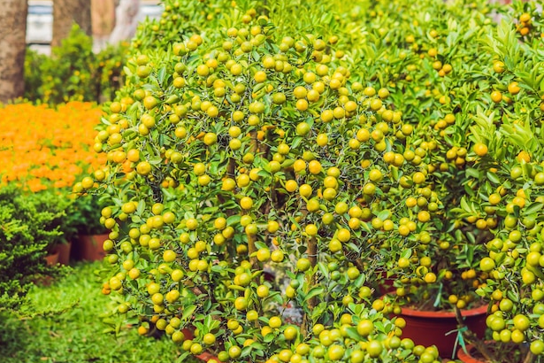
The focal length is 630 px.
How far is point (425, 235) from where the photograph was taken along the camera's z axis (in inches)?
131

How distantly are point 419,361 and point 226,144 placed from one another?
55.8 inches

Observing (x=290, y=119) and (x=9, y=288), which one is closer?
(x=290, y=119)

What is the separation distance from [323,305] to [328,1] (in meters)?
2.71

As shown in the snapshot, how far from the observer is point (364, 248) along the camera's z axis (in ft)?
10.5

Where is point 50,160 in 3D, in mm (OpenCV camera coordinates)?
(-2307, -217, 6597)

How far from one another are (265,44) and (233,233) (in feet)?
3.24

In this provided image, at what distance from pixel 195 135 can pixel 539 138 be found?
1.72m

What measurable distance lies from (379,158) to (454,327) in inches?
78.3

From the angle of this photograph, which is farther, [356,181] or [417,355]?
[356,181]

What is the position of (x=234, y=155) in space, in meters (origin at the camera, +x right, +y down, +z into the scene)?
(-0.18, -0.13, 3.07)

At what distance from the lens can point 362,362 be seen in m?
2.34

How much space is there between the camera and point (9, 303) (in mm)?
4134

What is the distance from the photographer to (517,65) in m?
3.41

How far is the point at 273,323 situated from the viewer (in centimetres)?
287

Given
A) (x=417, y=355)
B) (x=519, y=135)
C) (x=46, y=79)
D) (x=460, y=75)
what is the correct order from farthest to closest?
(x=46, y=79) > (x=460, y=75) > (x=519, y=135) > (x=417, y=355)

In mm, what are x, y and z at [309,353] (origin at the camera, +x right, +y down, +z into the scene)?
(154, 713, 2624)

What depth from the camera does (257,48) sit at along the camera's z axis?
318 cm

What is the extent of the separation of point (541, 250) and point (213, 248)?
5.14 ft

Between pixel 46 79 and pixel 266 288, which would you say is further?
pixel 46 79

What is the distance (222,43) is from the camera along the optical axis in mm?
3581

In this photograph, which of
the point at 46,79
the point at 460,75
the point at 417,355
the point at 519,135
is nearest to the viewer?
the point at 417,355

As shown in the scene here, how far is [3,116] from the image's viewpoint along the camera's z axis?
25.6 ft
